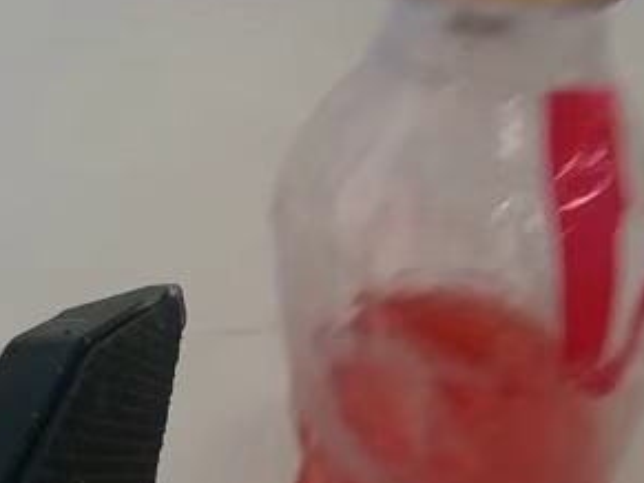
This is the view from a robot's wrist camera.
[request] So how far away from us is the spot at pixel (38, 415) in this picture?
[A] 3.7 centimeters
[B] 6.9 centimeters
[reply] B
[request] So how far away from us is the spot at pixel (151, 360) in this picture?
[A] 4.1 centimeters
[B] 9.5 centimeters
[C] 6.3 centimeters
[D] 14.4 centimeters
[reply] B
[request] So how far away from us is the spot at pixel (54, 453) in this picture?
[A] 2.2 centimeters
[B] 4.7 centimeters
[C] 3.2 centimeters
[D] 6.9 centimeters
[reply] D
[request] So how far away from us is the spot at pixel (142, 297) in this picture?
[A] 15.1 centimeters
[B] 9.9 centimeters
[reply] B
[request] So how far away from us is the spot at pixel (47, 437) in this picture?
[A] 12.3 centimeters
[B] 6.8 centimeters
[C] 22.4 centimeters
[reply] B
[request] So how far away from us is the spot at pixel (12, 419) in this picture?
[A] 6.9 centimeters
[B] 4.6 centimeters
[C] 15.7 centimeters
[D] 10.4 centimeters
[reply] A
